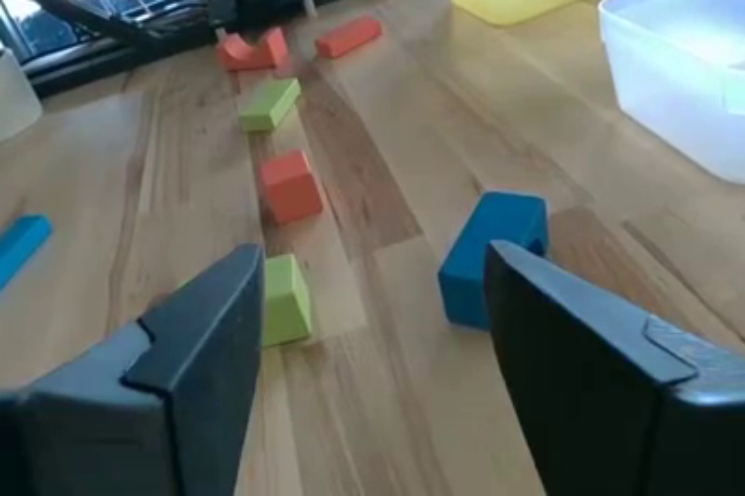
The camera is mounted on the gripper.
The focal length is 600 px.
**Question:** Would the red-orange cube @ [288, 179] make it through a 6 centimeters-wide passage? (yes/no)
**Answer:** yes

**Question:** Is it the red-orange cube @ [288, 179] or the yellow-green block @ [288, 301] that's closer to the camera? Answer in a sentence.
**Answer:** Between the red-orange cube @ [288, 179] and the yellow-green block @ [288, 301], the one that comes first in depth is the yellow-green block.

